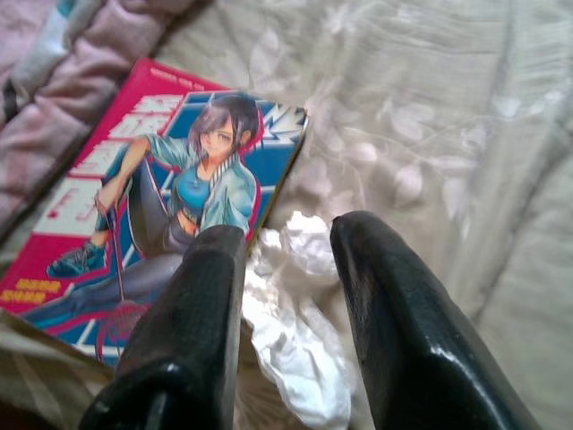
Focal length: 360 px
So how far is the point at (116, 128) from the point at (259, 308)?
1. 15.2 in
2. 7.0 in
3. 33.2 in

2

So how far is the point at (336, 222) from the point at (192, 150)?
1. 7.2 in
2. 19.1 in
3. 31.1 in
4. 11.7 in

1

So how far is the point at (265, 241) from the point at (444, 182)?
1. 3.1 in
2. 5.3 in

2

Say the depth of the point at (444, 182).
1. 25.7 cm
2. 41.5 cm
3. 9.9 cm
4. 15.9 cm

1

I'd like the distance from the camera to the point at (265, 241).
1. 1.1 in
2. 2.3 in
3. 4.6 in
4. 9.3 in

4

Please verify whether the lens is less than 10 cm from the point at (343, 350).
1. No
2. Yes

1

